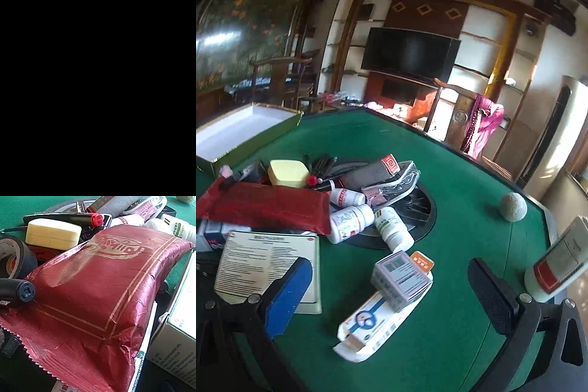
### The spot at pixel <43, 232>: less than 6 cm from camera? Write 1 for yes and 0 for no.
0

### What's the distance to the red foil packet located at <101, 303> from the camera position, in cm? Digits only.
8.2

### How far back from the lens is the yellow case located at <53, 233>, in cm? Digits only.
13.6

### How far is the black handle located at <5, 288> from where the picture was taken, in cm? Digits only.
8.6

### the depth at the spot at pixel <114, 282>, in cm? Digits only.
9.1

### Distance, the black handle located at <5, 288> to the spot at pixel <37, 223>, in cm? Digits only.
7.3

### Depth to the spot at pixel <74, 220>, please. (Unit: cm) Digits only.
17.9

